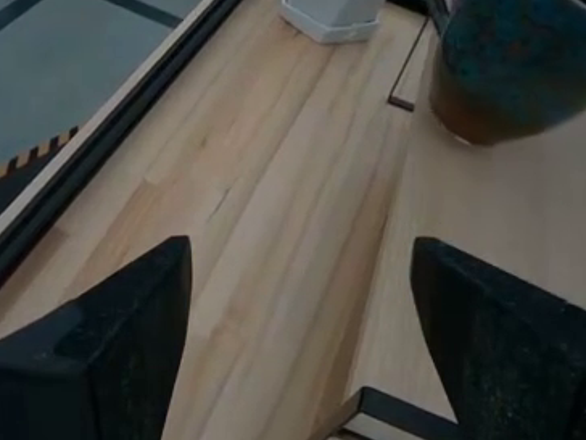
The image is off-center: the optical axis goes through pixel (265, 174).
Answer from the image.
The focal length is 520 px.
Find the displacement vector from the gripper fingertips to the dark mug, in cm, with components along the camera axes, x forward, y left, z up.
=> 12.9, -12.6, 8.7
